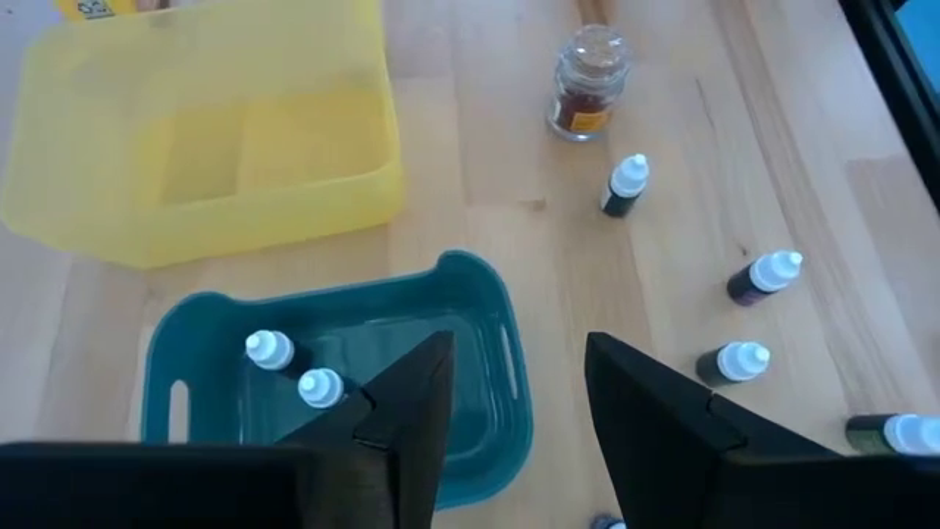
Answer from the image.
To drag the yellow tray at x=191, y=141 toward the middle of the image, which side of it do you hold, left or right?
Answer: right
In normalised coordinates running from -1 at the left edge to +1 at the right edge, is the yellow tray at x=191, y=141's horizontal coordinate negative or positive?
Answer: negative
